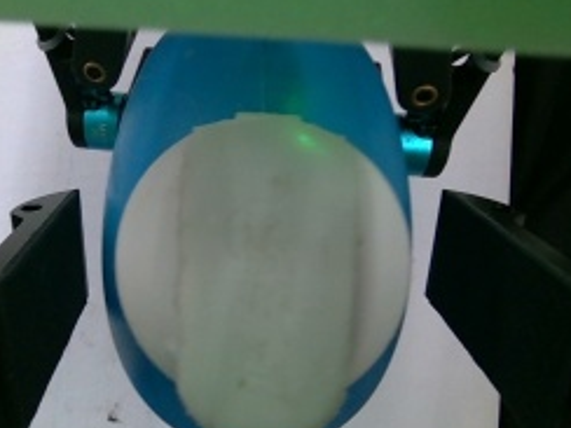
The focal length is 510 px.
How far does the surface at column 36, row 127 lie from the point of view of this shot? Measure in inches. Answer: About 13.2 inches.
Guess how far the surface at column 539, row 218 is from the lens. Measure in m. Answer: I'd say 0.382 meters.
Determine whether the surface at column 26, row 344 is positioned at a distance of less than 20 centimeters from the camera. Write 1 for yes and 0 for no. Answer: 1
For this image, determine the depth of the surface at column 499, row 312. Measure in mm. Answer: I'd say 92 millimeters.
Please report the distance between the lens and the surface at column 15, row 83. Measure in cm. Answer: Somewhere near 33.6 centimeters.
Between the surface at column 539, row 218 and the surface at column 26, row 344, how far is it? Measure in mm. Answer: That's roughly 376 millimeters.
